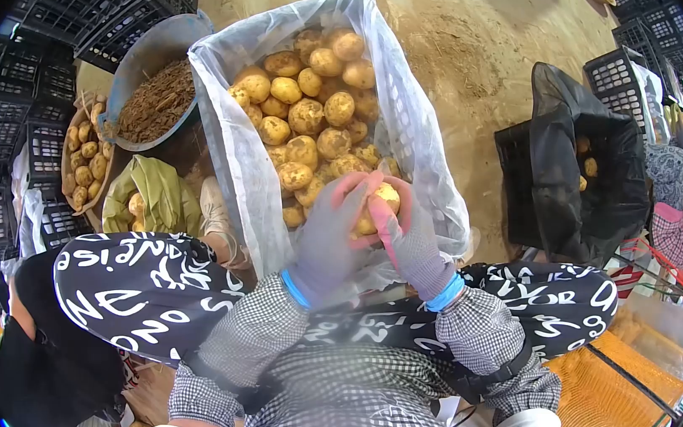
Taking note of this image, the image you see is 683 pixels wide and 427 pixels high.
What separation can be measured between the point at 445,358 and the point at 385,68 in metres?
0.49

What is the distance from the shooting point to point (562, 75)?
40.4cm

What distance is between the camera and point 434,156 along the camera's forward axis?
1.185 ft

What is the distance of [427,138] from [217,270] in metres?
0.38

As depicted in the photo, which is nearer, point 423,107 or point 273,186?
point 423,107

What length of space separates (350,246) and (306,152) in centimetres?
30.9

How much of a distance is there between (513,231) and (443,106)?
0.42 meters

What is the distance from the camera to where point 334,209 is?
11.09 inches

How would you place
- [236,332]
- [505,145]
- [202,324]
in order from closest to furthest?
1. [236,332]
2. [202,324]
3. [505,145]

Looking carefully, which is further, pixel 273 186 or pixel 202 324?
pixel 273 186

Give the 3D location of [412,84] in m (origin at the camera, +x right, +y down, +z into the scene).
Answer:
(0.108, -0.201, 0.357)

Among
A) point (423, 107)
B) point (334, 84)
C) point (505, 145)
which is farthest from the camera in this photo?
point (505, 145)

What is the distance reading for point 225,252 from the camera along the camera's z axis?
553 millimetres

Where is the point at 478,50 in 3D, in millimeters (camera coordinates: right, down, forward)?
(442, -536, 633)

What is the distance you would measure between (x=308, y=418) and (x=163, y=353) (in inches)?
8.05

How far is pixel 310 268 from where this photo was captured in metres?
0.30

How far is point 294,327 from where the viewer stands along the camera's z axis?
0.947 ft

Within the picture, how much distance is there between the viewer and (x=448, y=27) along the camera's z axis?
0.63 m

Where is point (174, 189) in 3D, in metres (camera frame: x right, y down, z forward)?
(-0.401, -0.061, 0.527)

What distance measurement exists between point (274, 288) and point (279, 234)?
0.537 feet

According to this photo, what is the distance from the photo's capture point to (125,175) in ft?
1.58

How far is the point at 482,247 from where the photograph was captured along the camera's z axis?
67.3cm

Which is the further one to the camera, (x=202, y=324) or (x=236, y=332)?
(x=202, y=324)
